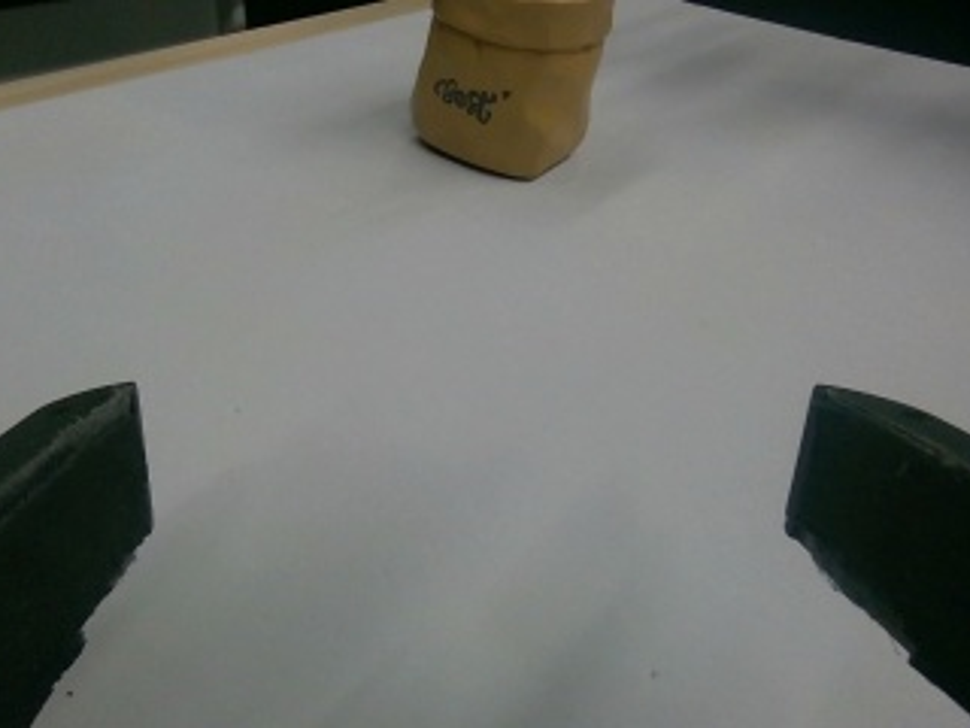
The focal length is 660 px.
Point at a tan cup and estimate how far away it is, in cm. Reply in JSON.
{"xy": [513, 50], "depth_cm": 27.0}
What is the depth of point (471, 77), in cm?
28.4
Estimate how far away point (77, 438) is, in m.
0.072
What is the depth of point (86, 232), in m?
0.254
